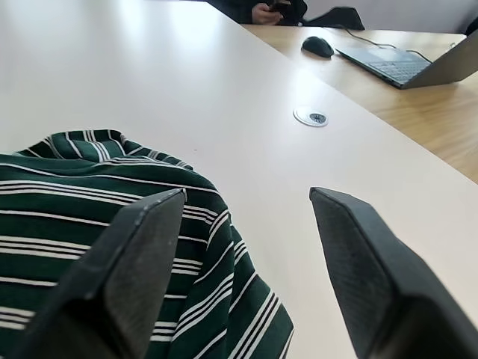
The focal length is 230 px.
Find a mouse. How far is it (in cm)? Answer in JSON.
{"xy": [317, 47], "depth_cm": 61.1}
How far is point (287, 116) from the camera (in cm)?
36.3
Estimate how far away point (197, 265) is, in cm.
17.0
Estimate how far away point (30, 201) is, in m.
0.165
